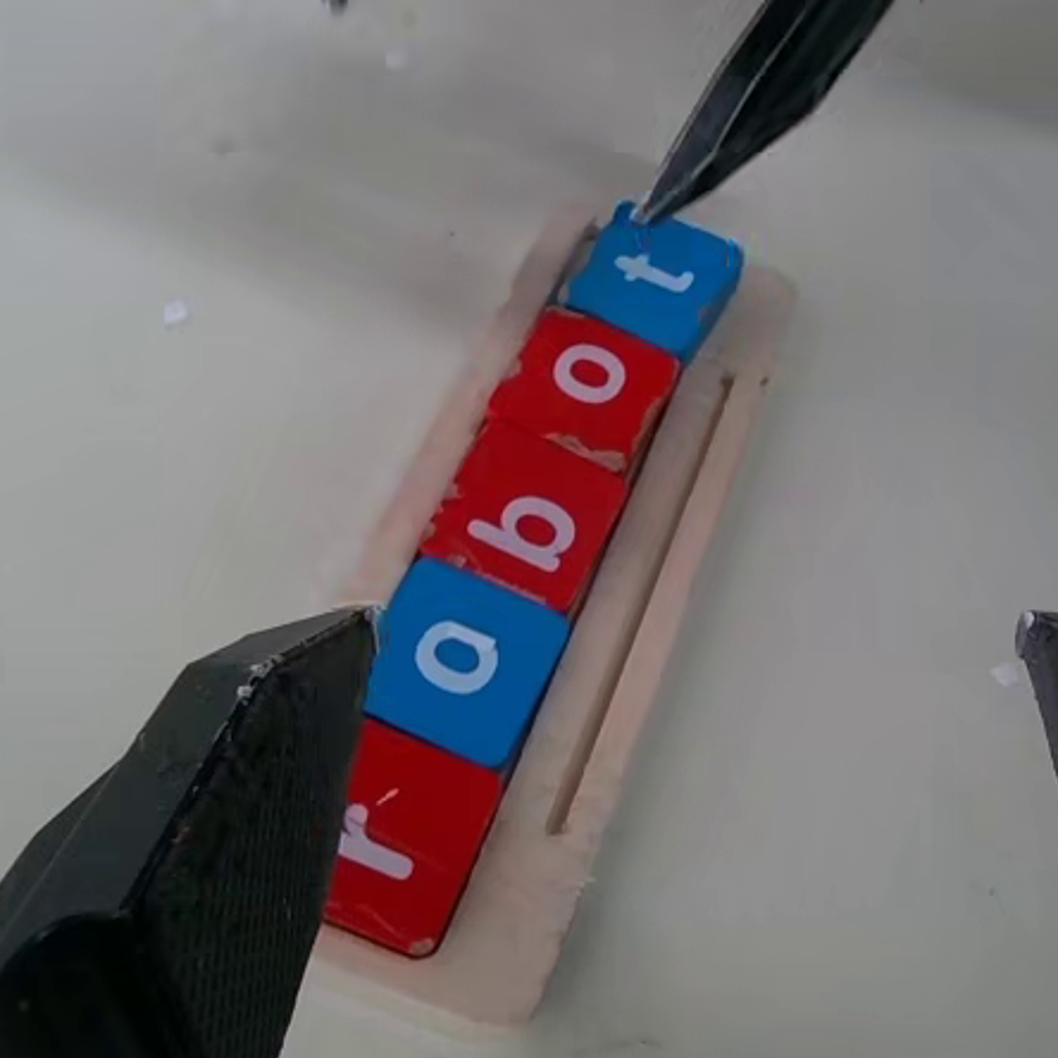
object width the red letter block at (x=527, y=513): 3.2 centimeters
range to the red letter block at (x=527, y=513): 18.5 centimeters
